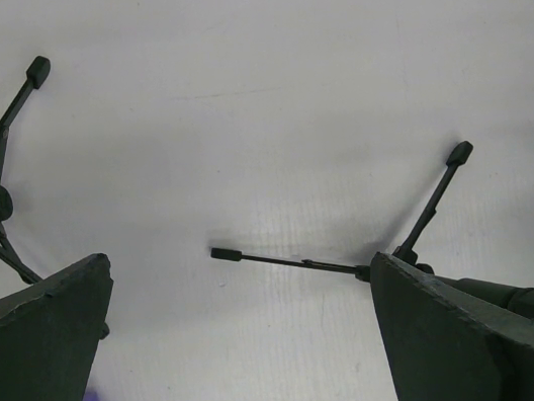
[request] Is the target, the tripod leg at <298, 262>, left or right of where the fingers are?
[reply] Right.
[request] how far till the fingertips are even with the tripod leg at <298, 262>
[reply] 9.6 cm.
